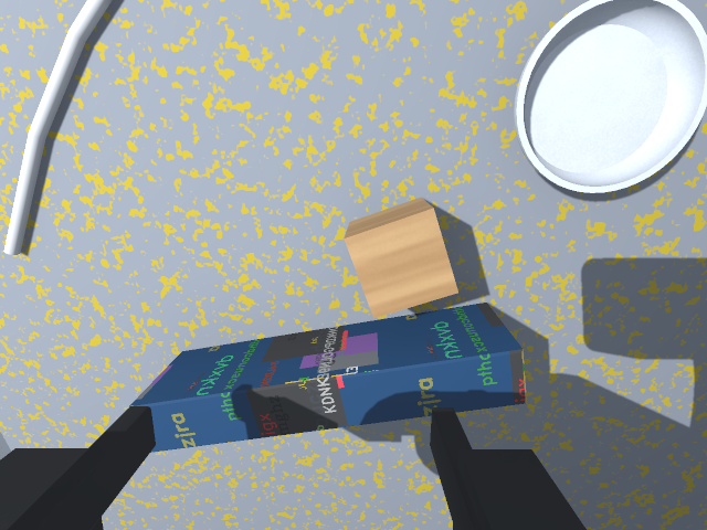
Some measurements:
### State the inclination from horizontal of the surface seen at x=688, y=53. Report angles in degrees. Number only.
72

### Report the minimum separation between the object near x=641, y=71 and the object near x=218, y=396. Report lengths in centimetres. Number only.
5.6

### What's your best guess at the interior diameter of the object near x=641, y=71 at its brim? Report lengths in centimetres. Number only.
6.0

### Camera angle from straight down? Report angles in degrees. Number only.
18

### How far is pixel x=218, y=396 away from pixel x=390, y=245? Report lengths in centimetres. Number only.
8.7

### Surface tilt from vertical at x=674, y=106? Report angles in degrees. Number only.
37

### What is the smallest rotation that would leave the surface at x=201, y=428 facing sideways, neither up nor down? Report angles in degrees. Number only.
90

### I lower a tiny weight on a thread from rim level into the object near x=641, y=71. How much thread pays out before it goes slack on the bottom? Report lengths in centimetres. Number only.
1.0

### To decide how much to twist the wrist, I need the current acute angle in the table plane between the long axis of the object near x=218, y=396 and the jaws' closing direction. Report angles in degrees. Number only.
12

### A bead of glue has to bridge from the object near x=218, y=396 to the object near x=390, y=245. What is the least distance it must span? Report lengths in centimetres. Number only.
1.6

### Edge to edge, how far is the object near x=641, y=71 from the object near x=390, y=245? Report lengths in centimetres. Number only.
4.0

